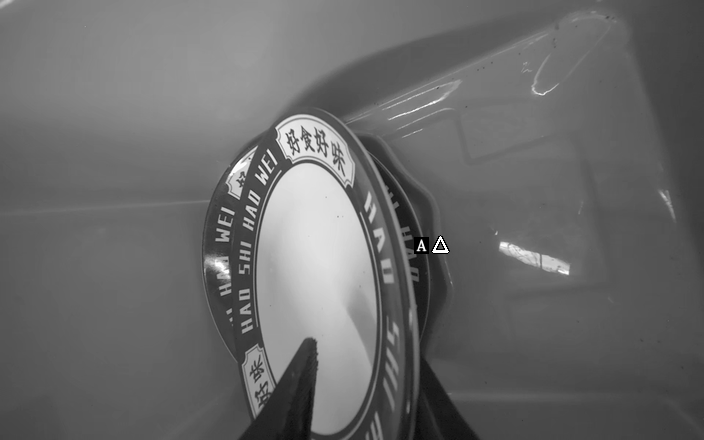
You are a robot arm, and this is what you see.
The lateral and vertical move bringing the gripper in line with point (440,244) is 2.0 inches right and 0.2 inches up.
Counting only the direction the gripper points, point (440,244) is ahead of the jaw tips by 2.3 inches.
